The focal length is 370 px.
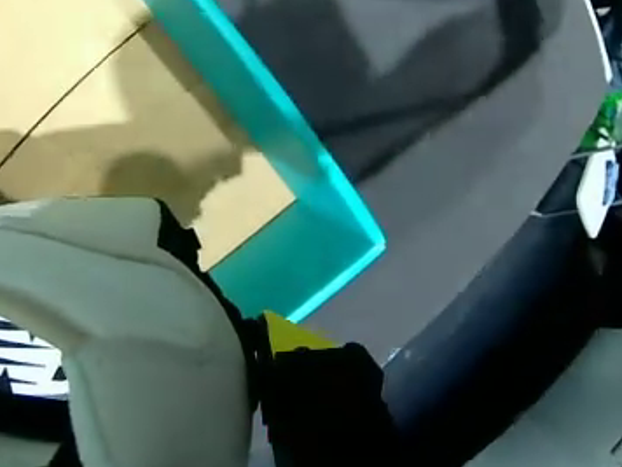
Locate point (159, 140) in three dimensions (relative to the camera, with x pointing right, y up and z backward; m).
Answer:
(-0.128, 0.078, -0.290)

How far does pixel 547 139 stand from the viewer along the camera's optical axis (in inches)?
18.67

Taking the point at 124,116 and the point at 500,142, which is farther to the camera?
the point at 500,142

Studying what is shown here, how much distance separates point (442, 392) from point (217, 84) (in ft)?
7.390

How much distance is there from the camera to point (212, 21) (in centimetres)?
15.6

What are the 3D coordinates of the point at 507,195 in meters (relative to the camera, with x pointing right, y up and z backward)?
(0.283, 0.044, -0.474)

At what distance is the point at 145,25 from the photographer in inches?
9.78

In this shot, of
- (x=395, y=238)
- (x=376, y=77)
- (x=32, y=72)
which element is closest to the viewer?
(x=32, y=72)

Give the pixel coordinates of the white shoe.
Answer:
[35, 338]

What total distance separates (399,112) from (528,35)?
0.862 feet

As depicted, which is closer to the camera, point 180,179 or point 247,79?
point 247,79

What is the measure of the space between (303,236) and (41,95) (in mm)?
256

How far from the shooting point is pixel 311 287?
247mm

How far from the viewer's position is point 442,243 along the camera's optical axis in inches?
17.86

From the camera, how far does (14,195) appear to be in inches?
10.02

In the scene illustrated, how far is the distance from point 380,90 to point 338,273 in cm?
20.6

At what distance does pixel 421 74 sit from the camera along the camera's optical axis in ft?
1.181

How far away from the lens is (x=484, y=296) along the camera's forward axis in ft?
5.891
